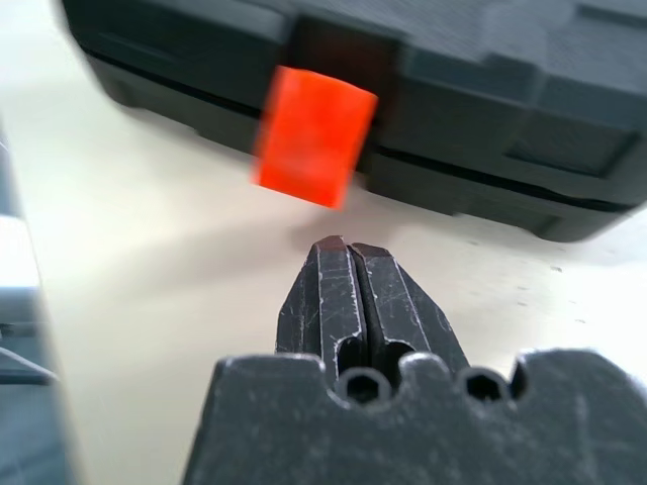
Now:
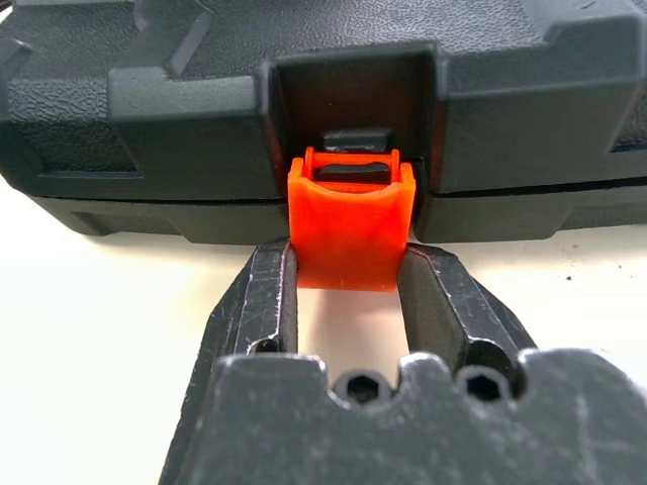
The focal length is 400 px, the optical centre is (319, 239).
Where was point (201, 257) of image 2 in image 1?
[203, 150]
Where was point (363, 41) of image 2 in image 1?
[368, 22]
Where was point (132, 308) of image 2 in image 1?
[139, 172]
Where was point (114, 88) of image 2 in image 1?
out of view
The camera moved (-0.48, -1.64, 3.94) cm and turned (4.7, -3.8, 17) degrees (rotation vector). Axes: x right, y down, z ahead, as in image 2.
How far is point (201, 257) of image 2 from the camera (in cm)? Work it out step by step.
Match in image 1: (203, 150)
Lens distortion: small
Without the rotation = (203, 150) rotated by (-4.7, 3.8, -17) degrees = (217, 217)
Disparity in y = 217 - 257 = -40 px
Pixels from centre = 217 - 239 = -22 px
Depth = (focal length * move down - pixels from centre * move ahead) / disparity = (400 * (-1.64) - (-22) * 3.94) / (-40) = (-656 - (-86.68)) / (-40) = -569.32 / (-40) = 14.2 cm
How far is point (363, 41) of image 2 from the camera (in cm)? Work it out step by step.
Match in image 1: (368, 22)
Lens distortion: small
Without the rotation = (368, 22) rotated by (-4.7, 3.8, -17) degrees = (333, 53)
Disparity in x = 333 - 363 = -30 px
Pixels from centre = 333 - 319 = 14 px
Depth = (focal length * move right - pixels from centre * move ahead) / disparity = (400 * (-0.48) - 14 * 3.94) / (-30) = (-192 - 55.16) / (-30) = -247.16 / (-30) = 8.2 cm
